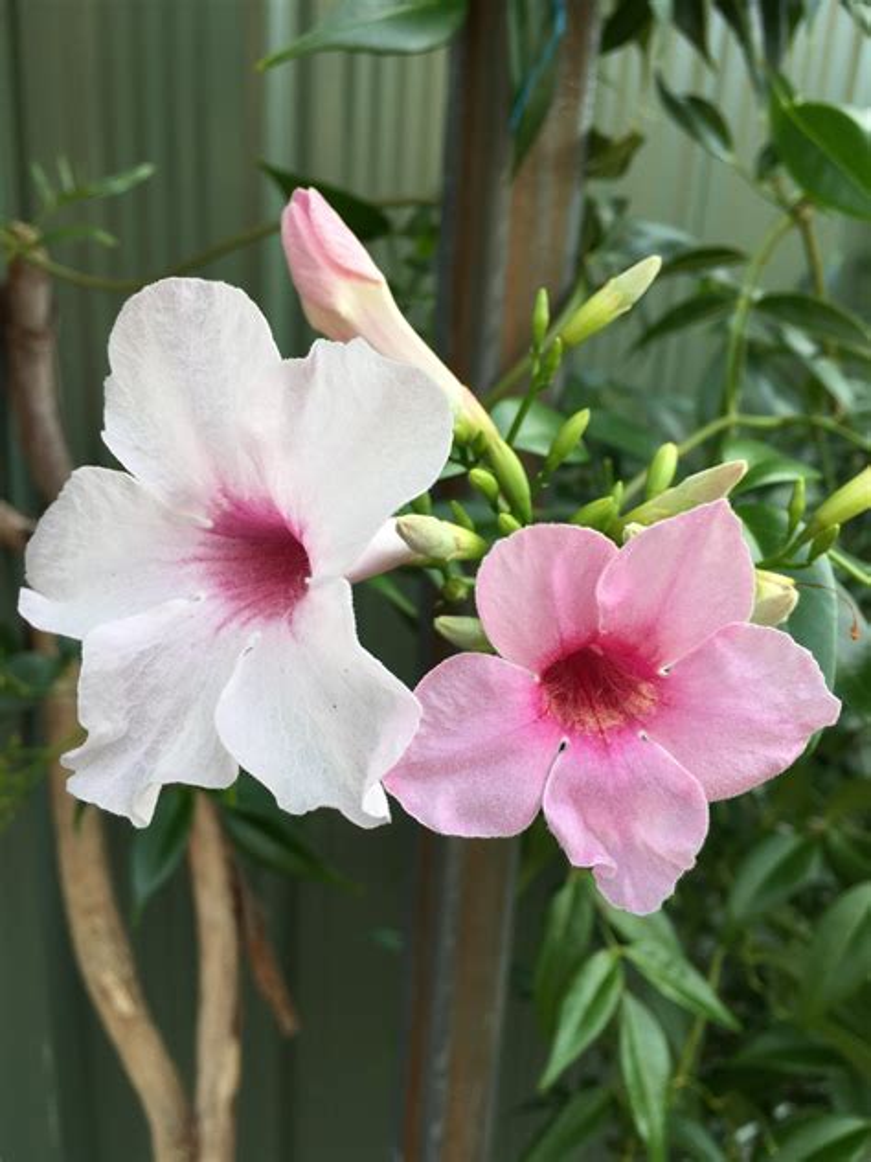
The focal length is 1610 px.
Input: Is the white petal at pixel 318,712 small enough across to fit a 0.4 inches opening? Return a boolean.
Output: false
Input: farther from camera: the flower bud at pixel 359,296 or the white petal at pixel 318,712? Answer in a sentence.
Output: The flower bud is farther.
Input: 1 inch: is the flower bud at pixel 359,296 wider than that? Return a boolean.
Output: false
